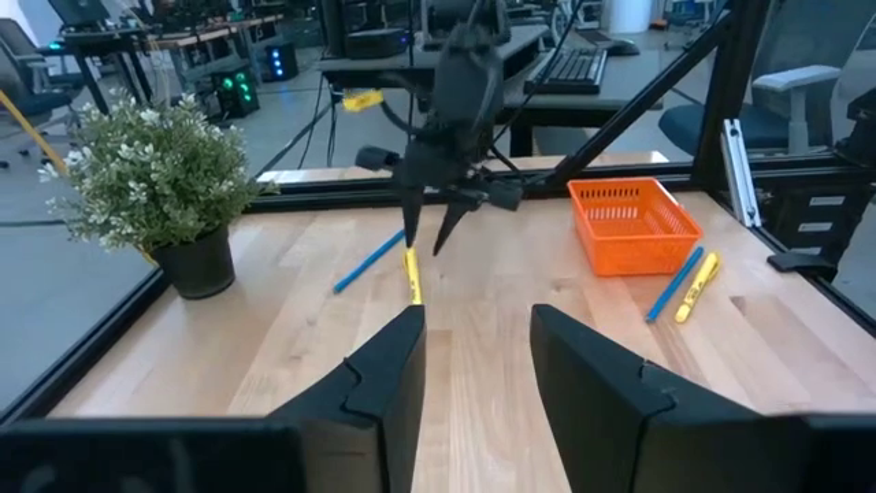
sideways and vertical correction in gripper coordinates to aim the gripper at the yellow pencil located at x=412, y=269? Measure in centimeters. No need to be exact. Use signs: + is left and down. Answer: [5, 14]
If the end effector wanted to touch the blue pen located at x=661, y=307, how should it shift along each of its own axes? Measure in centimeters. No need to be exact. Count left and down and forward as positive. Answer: [-21, 15, 30]
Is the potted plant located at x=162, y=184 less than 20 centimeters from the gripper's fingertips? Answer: no
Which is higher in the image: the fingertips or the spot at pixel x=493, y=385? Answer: the fingertips
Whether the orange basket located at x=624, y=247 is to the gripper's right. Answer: yes
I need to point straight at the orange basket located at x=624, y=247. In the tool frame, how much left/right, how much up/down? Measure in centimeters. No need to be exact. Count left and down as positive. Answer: [-18, 10]
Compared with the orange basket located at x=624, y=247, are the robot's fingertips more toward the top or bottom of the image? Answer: bottom
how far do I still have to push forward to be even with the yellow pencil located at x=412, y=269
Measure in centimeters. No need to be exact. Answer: 39
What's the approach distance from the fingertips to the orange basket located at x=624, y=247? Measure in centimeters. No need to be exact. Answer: 34
